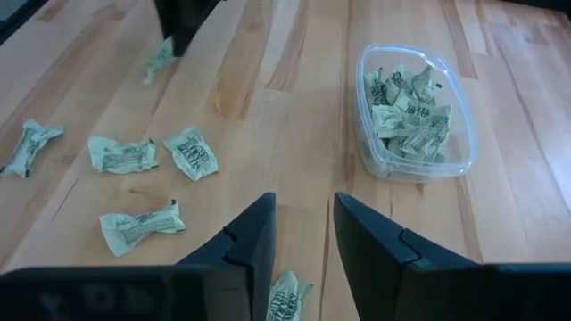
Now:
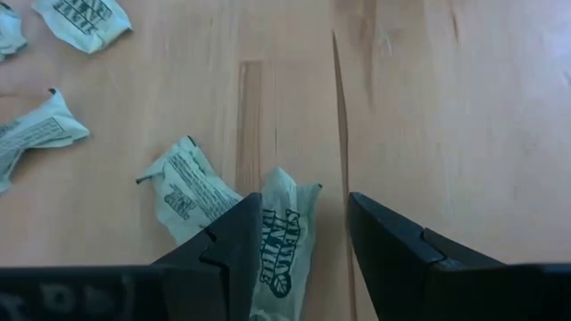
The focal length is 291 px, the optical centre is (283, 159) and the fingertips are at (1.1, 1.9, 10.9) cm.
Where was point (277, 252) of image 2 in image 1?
[282, 316]
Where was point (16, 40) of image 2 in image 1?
[151, 161]
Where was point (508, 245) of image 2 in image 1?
out of view
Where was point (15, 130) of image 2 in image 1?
[151, 220]
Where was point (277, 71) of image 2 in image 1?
[295, 214]
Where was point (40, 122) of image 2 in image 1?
[166, 218]
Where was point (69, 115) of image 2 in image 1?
[178, 216]
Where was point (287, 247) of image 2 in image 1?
[288, 315]
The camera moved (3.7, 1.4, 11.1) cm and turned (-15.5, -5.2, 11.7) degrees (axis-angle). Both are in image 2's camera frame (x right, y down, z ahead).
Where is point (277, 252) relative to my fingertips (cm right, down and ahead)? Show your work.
Match in image 1: (282, 316)
Lens distortion: small
Corrected for the turn = (282, 316) rotated by (15.5, 5.2, -11.7) degrees = (329, 221)
Disparity in x = 329 − 277 = 52 px
Pixels from centre = 329 − 283 = 46 px
Depth = (focal length × move right − pixels from centre × move ahead) ÷ disparity = (291 × 3.7 − 46 × 11.1) ÷ 52 = (1076.7 − 510.6) ÷ 52 = 566.1 ÷ 52 = 10.9 cm
Right of the camera = (x − centre x) × depth ÷ focal length = (277 − 283) × 10.9 ÷ 291 = -0.2 cm
Down from the camera = (y − centre y) × depth ÷ focal length = (252 − 159) × 10.9 ÷ 291 = 3.5 cm
From the fingertips = (right, down, depth) − fingertips = (-0.2, 3.5, 10.9) − (1.1, 1.9, 10.9) = (-1.3, 1.6, 0.0) cm
Is that point where the fingertips would close? maybe
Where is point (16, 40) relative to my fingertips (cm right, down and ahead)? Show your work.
Match in image 1: (151, 161)
Lens distortion: small
Corrected for the turn = (151, 161) rotated by (15.5, 5.2, -11.7) degrees = (174, 107)
Disparity in x = 174 − 16 = 158 px
Pixels from centre = 174 − 283 = -109 px
Depth = (focal length × move right − pixels from centre × move ahead) ÷ disparity = (291 × 3.7 − (-109) × 11.1) ÷ 158 = (1076.7 − (-1209.9)) ÷ 158 = 2286.6 ÷ 158 = 14.5 cm
Right of the camera = (x − centre x) × depth ÷ focal length = (16 − 283) × 14.5 ÷ 291 = -13.3 cm
Down from the camera = (y − centre y) × depth ÷ focal length = (40 − 159) × 14.5 ÷ 291 = -5.9 cm
From the fingertips = (right, down, depth) − fingertips = (-13.3, -5.9, 14.5) − (1.1, 1.9, 10.9) = (-14.4, -7.8, 3.6) cm
Is that point where the fingertips would close? no
